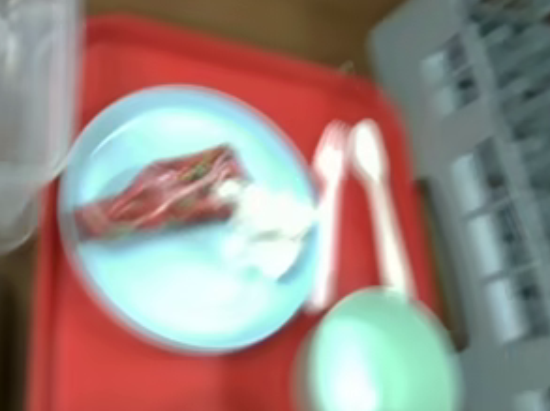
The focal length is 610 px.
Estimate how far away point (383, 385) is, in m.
0.438
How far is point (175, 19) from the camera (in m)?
0.479
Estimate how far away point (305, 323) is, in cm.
43.3
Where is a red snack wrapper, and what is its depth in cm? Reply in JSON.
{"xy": [169, 197], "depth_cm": 39.2}
